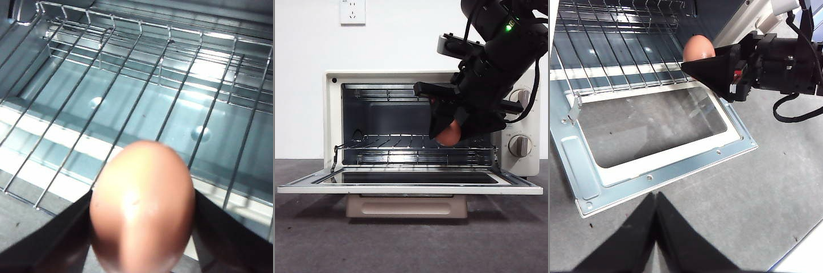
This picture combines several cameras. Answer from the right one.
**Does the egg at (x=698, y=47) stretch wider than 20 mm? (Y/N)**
Y

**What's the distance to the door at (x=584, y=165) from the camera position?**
~273 mm

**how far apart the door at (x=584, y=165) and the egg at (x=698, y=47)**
~230 mm

